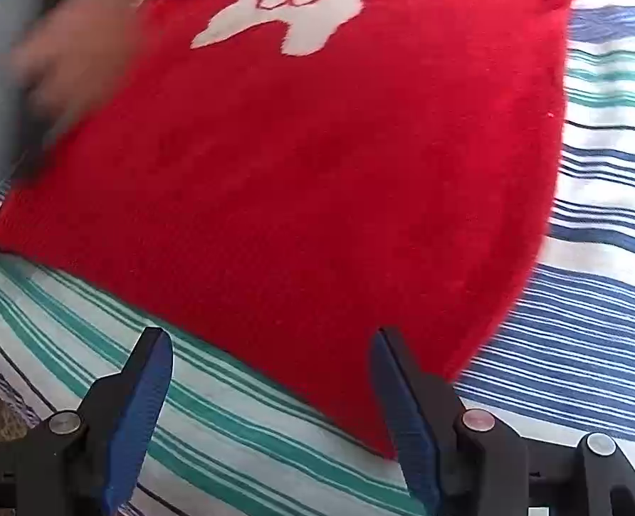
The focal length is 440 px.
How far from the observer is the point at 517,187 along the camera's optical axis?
15.3 centimetres

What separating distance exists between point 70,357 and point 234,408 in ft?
0.286

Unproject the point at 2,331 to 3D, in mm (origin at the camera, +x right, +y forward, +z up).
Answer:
(-169, 190, -44)

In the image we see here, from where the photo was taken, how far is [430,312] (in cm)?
14.1

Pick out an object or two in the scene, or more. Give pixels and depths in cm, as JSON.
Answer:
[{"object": "red sweater", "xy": [319, 134], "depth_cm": 19.1}, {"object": "white motif", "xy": [297, 13], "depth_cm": 24.4}]

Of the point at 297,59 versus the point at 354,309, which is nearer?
the point at 354,309

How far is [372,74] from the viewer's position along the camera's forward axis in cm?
20.1

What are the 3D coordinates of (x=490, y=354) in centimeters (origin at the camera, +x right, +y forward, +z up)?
(5.5, 12.8, -3.1)

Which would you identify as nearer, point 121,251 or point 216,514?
point 216,514

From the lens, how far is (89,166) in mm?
229

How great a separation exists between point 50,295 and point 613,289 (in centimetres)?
24.5

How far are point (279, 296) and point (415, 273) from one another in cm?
4.9

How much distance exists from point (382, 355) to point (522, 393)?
51 mm

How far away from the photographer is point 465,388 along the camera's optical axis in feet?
0.413

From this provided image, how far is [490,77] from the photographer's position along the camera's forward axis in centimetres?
18.0

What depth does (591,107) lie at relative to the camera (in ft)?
0.526

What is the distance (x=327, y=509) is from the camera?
0.117 m

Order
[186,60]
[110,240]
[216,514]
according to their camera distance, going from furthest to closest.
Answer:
[186,60] → [110,240] → [216,514]
